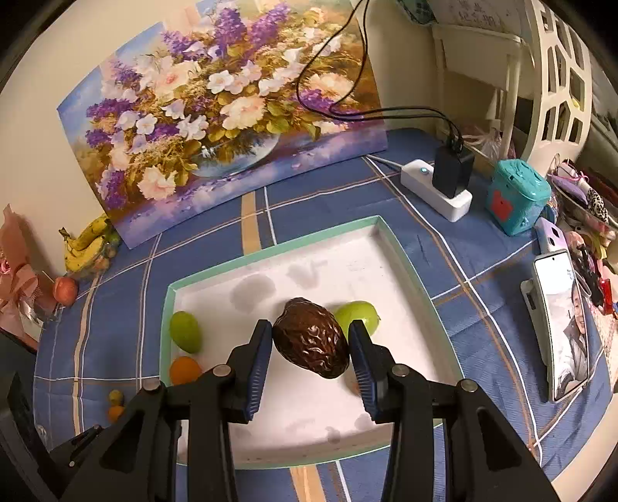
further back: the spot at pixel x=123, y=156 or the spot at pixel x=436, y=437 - The spot at pixel x=123, y=156.
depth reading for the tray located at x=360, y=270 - 10.5 inches.
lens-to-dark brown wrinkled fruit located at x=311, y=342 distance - 4.2 inches.
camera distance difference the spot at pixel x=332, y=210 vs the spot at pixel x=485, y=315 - 5.4 inches.
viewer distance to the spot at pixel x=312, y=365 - 4.3 inches.
